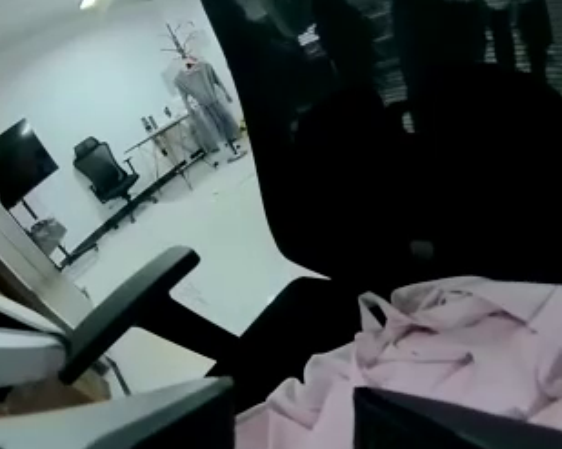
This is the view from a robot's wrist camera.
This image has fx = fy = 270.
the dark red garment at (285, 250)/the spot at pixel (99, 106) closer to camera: Not visible.
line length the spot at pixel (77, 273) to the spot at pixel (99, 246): 0.44 m.
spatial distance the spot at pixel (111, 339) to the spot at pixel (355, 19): 0.45 m.
